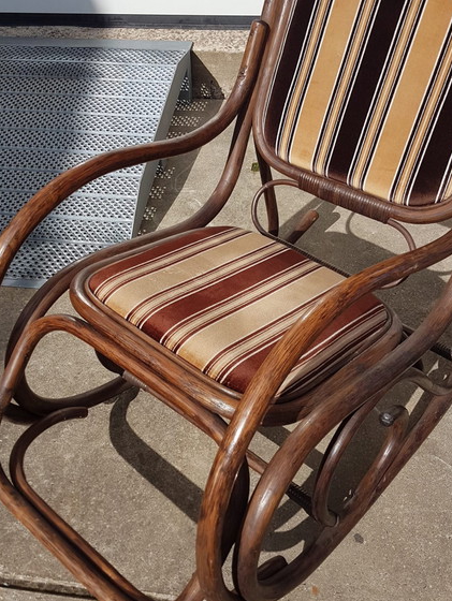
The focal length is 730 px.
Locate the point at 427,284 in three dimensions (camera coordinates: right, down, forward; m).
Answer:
(0.59, -0.05, 2.16)

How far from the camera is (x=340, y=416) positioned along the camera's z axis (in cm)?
116

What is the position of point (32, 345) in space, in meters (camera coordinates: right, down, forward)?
(-0.36, 0.08, 1.35)

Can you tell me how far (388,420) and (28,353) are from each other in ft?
2.21

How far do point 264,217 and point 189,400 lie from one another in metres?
1.34

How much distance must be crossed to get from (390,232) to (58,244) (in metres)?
1.06

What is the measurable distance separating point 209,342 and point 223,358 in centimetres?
5

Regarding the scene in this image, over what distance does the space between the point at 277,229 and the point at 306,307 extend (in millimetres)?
655

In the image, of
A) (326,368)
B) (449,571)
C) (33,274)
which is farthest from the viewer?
(33,274)

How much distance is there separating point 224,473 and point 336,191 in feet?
2.59

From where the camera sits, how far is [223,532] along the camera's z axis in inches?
49.5

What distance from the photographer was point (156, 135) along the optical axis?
259 centimetres

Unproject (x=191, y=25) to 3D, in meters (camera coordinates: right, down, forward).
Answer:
(-0.14, -1.11, 2.96)

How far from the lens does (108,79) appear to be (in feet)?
9.30

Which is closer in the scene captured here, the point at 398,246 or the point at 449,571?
the point at 449,571

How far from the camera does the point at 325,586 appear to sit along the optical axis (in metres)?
1.49

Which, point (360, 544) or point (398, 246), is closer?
point (360, 544)

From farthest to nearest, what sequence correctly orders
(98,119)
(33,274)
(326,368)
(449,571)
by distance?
(98,119), (33,274), (449,571), (326,368)

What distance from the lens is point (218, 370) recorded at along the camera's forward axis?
122 cm

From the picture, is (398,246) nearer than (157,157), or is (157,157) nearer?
(157,157)

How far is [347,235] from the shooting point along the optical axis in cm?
235

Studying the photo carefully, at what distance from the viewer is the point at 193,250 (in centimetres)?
152

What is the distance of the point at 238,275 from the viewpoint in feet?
4.74
